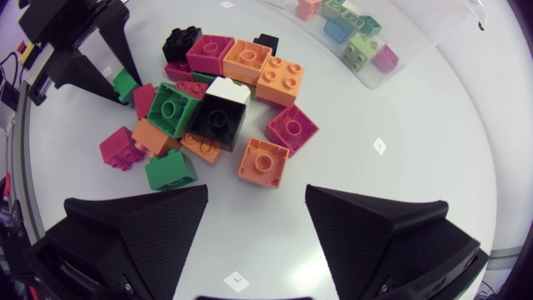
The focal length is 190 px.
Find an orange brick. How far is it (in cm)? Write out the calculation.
Position in the image: (281, 75)
Opposite edges: (260, 75), (298, 88)
Size in pixels = sqrt((298 - 260)**2 + (88 - 75)**2) = 40 px
True size ~ 3.0 cm
Distance from the camera = focal length * true size / size in pixels = 190 * 3.0 / 40 = 14.2 cm
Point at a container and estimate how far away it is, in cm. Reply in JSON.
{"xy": [378, 33], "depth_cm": 13.6}
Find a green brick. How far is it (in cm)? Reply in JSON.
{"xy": [172, 107], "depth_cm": 13.3}
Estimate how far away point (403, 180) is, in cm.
16.8
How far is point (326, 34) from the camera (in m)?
0.196
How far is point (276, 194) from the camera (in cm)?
15.4
